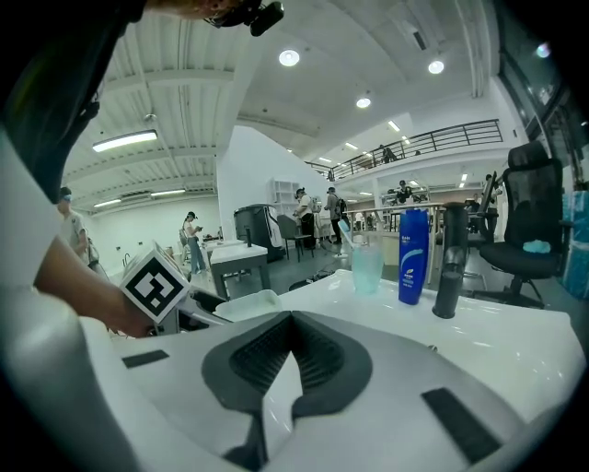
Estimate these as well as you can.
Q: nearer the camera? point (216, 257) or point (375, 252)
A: Point (375, 252).
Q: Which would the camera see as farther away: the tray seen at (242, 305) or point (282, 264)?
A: Point (282, 264).
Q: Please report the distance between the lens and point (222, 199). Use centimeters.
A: Approximately 234 centimeters.
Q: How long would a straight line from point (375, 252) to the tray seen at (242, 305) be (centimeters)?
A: Approximately 31 centimeters.
